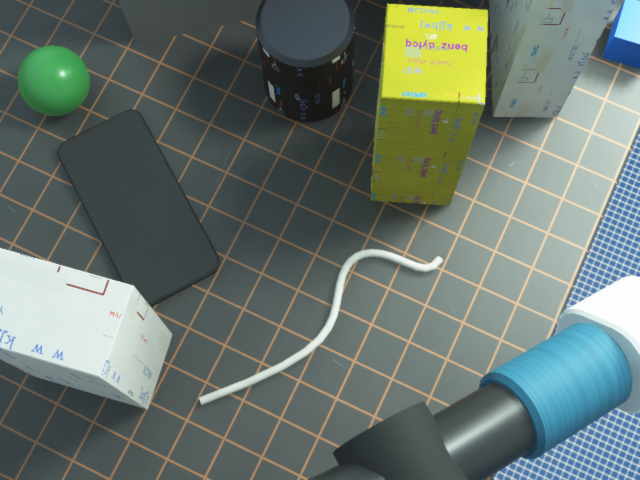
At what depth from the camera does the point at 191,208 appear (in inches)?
32.07

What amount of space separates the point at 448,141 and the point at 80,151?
1.038 ft

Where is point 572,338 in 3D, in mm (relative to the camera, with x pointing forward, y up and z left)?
(565, -55, -141)

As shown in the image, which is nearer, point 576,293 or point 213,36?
point 213,36

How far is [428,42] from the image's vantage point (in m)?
0.639

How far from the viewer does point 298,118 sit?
32.78 inches

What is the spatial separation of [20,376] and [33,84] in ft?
0.752

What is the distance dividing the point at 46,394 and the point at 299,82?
1.014 ft

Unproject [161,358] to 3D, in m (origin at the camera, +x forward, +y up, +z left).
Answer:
(0.776, -0.091, 0.122)

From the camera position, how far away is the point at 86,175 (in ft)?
2.700

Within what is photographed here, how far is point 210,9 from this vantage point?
839 mm

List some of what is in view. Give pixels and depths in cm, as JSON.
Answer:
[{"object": "ball", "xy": [53, 80], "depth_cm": 79.8}]

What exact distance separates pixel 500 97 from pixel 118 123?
31.2cm

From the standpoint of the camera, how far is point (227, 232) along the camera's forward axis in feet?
2.678

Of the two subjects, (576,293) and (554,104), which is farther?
(576,293)

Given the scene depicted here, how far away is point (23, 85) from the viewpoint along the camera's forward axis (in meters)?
0.805

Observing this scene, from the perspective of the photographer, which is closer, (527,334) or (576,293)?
(527,334)

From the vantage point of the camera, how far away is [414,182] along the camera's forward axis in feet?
2.536
